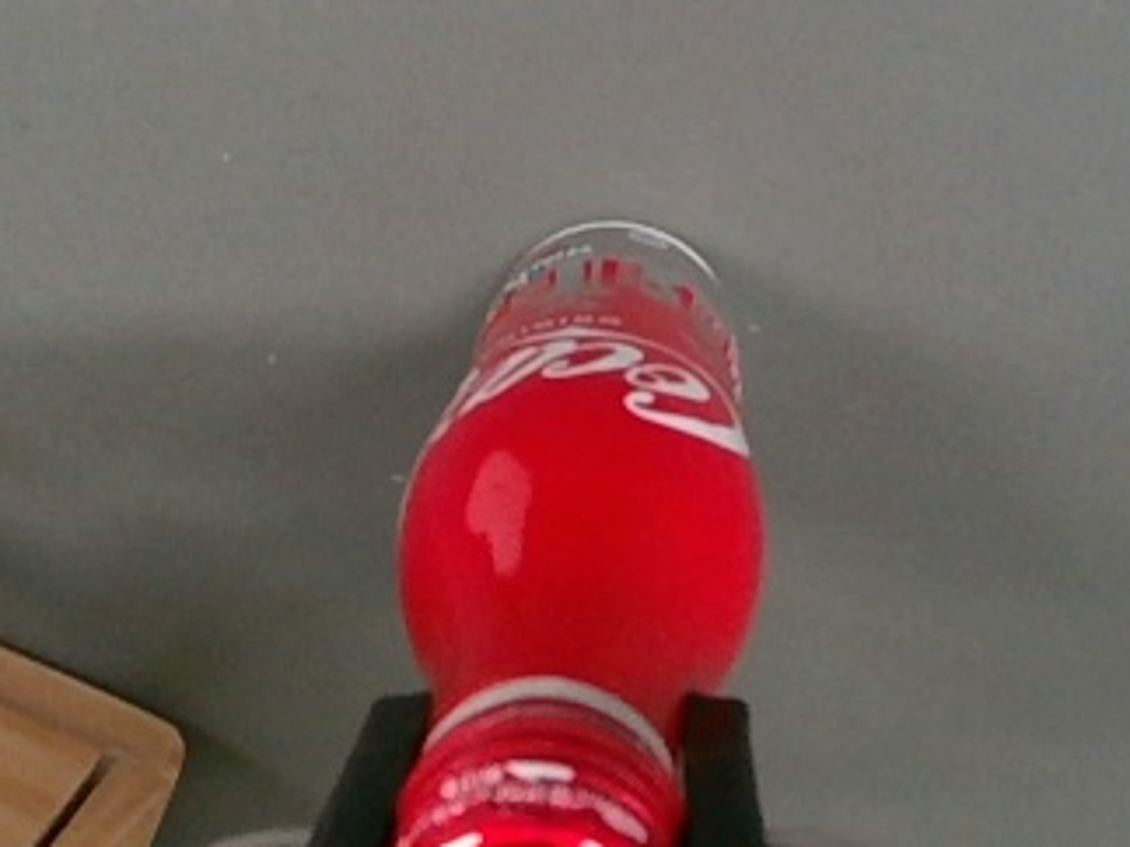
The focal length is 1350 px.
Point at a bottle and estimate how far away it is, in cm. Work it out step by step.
Pixel: (582, 523)
Opposite edges: (409, 638), (734, 652)
Size in pixels = √((734 - 409)² + (652 - 638)²) = 325 px
Physical size ≈ 3.9 cm
Depth = focal length × physical size / size in pixels = 1350 × 3.9 / 325 = 16.2 cm
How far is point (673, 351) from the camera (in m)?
0.20
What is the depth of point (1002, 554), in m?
0.30
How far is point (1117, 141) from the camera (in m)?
0.28
